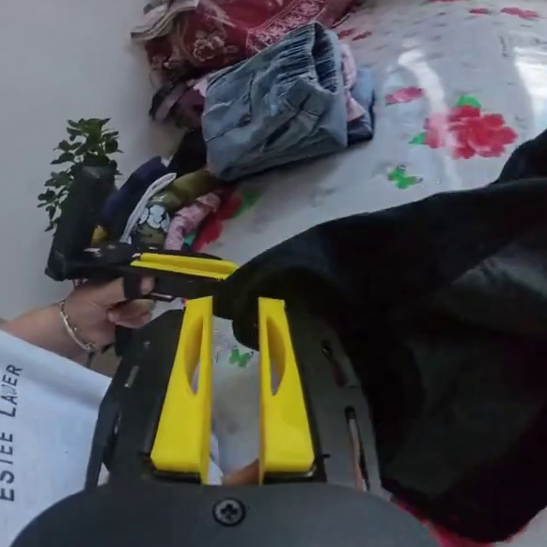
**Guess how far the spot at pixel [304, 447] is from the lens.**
I'd estimate 59mm.

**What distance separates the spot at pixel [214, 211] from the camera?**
That's 603mm.

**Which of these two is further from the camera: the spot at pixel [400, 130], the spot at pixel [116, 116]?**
The spot at pixel [116, 116].

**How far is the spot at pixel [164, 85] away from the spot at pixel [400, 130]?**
approx 1093mm

